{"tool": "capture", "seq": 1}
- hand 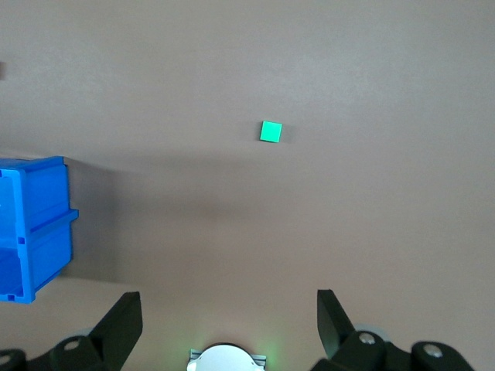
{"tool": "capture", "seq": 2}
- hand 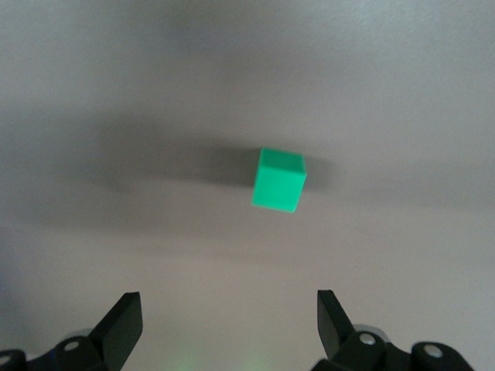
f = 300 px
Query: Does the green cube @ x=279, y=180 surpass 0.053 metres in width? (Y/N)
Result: N
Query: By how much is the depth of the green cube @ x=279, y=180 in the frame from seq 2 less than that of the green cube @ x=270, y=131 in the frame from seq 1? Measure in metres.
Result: 0.333
